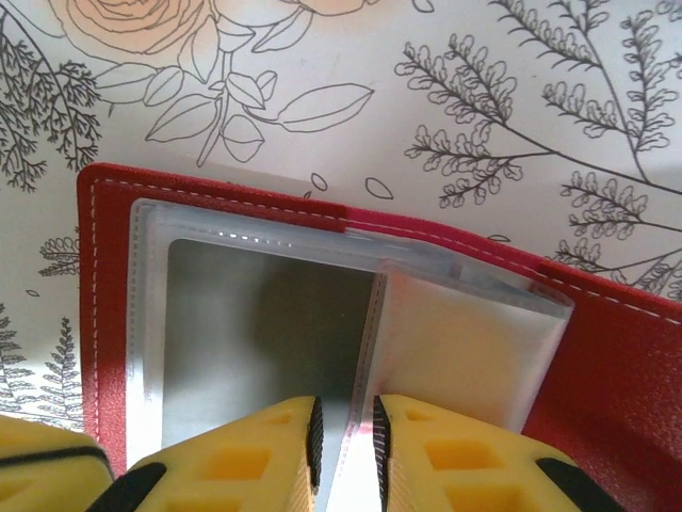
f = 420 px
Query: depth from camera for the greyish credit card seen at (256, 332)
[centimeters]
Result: 9.1 cm
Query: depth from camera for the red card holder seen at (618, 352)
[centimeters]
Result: 8.4 cm
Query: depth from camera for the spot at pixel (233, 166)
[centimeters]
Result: 9.2 cm
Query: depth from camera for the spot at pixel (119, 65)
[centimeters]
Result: 8.7 cm
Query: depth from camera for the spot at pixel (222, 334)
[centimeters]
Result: 9.2 cm
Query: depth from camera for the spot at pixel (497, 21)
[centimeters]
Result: 8.0 cm
